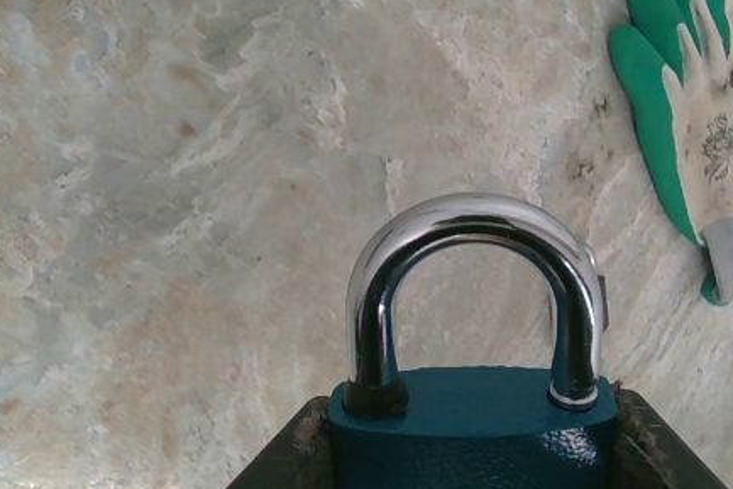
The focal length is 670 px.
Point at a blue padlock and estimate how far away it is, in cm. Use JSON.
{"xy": [471, 469], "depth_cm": 8.3}
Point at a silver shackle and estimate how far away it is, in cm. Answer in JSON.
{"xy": [446, 222], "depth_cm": 8.0}
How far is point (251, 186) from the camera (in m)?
0.222
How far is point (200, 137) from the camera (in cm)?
21.0
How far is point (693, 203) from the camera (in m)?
0.369
